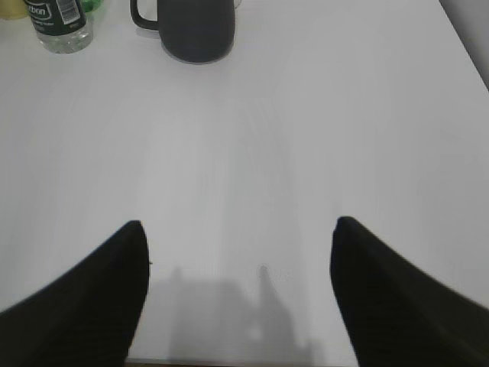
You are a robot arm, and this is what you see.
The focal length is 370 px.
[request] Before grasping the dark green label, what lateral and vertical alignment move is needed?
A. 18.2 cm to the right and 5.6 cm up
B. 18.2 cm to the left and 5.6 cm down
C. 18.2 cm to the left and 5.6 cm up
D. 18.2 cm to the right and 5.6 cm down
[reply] C.
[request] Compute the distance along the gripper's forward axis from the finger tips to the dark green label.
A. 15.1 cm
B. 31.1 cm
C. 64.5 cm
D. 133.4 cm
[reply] B.
